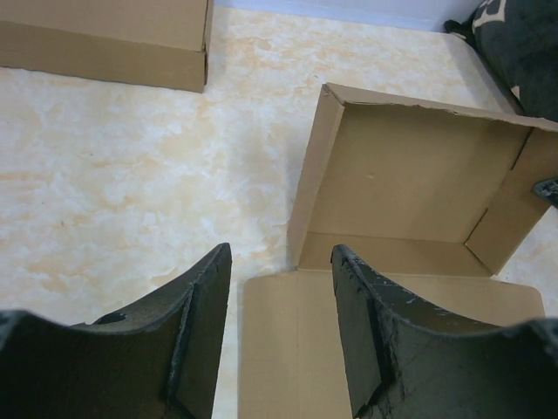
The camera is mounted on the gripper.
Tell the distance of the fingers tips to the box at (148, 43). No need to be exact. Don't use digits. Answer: Three hundred eighty-seven millimetres
